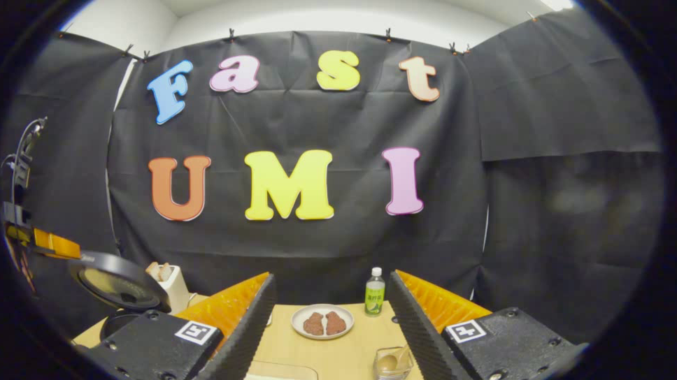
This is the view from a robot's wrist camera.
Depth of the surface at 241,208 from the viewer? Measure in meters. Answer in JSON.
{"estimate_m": 0.816}
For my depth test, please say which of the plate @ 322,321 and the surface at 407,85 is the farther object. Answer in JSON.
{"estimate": "surface at 407,85"}
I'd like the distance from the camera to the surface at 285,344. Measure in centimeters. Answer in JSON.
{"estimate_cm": 49.0}
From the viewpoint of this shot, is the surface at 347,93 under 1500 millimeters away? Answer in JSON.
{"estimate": true}
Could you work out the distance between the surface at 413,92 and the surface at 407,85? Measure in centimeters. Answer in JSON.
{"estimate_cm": 5.1}
